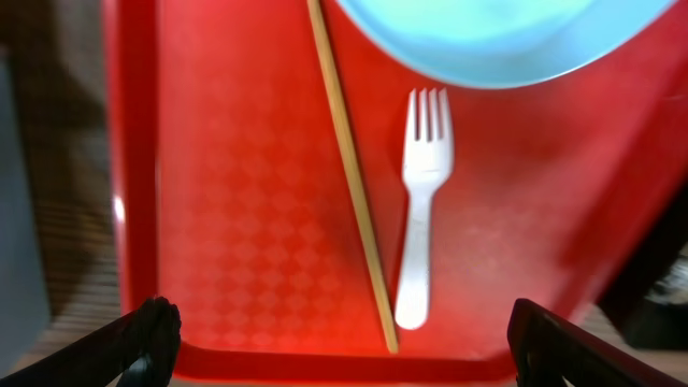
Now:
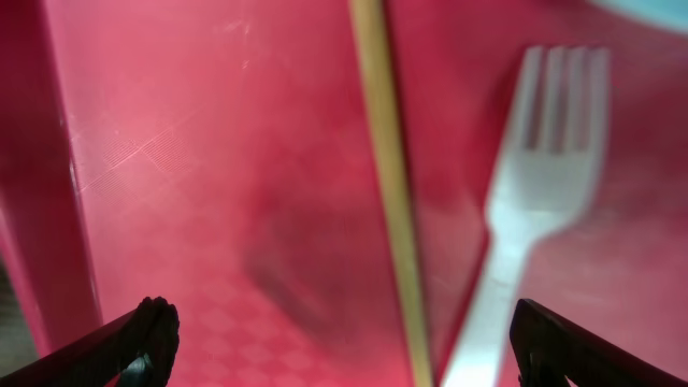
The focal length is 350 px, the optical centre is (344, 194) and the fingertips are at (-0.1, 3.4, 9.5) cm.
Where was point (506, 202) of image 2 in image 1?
[411, 169]
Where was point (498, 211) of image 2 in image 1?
[408, 175]
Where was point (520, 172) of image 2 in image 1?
[415, 153]
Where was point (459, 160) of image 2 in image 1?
[384, 151]
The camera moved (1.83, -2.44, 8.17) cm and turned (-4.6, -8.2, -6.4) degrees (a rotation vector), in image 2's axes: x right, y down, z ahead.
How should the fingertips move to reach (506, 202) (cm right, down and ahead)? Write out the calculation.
Match in image 1: (411, 169)
Lens distortion: small
Corrected for the turn = (411, 169) rotated by (4.6, 8.2, 6.4) degrees = (470, 150)
Parallax in y = 150 - 202 = -52 px
Pixels from centre = 150 - 194 = -44 px
Depth = (focal length · move down - pixels from centre · move ahead) / parallax = (350 · (-2.44) - (-44) · 8.17) / (-52) = (-854 - (-359.48)) / (-52) = -494.52 / (-52) = 9.5 cm
Right of the camera = (x - centre x) · depth / focal length = (506 - 344) · 9.5 / 350 = 4.4 cm
Down from the camera = (y - centre y) · depth / focal length = (202 - 194) · 9.5 / 350 = 0.2 cm
Offset = (right, down, depth) - fingertips = (4.4, 0.2, 9.5) - (-0.1, 3.4, 9.5) = (4.5, -3.2, 0.0) cm
Between the fingers? no
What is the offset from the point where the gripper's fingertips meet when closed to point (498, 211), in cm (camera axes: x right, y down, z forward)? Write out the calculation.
Match in image 1: (408, 175)
Lens distortion: small
Corrected for the turn = (408, 175) rotated by (4.6, 8.2, 6.4) degrees = (466, 156)
Parallax in y = 156 - 211 = -55 px
Pixels from centre = 156 - 194 = -38 px
Depth = (focal length · move down - pixels from centre · move ahead) / parallax = (350 · (-2.44) - (-38) · 8.17) / (-55) = (-854 - (-310.46)) / (-55) = -543.54 / (-55) = 9.9 cm
Right of the camera = (x - centre x) · depth / focal length = (498 - 344) · 9.9 / 350 = 4.4 cm
Down from the camera = (y - centre y) · depth / focal length = (211 - 194) · 9.9 / 350 = 0.5 cm
Offset = (right, down, depth) - fingertips = (4.4, 0.5, 9.9) - (-0.1, 3.4, 9.5) = (4.5, -2.9, 0.4) cm
Between the fingers? no
